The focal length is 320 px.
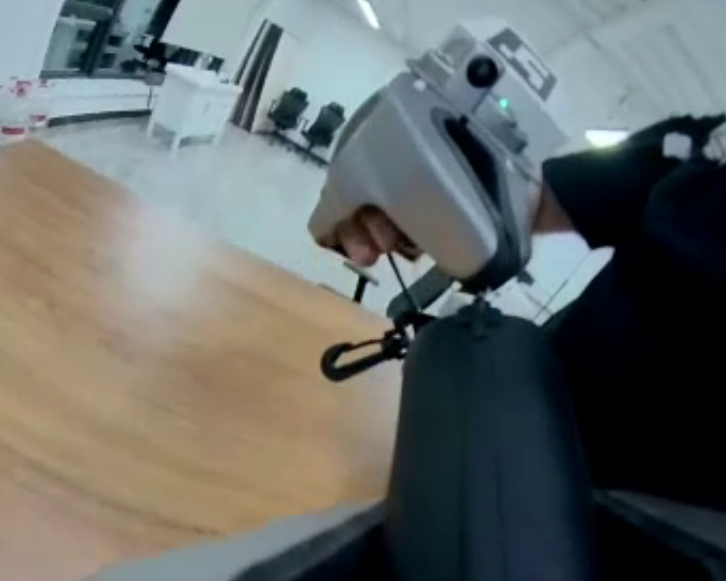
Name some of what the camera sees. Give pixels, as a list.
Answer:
- glasses case (483, 483)
- small black clip (355, 359)

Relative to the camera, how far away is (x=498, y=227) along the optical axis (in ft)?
0.334

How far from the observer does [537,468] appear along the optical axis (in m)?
0.072

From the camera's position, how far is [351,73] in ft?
14.177

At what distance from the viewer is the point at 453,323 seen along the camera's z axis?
0.115 meters

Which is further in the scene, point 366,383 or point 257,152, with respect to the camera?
point 257,152

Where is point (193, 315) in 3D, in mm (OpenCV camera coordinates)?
(-247, 30, 482)

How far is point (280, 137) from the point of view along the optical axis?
4.797m

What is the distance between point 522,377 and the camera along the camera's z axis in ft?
0.303

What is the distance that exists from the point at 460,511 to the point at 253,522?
1.001 feet

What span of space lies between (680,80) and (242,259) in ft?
8.075

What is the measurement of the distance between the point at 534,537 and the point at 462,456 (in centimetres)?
3.0

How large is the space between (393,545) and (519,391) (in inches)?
2.38

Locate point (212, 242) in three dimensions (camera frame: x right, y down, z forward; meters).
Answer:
(-0.288, -0.093, 0.646)

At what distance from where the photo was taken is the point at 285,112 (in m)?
4.580

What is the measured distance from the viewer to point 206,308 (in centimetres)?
50.2

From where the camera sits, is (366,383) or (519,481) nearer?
(519,481)

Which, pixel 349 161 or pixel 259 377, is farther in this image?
pixel 259 377
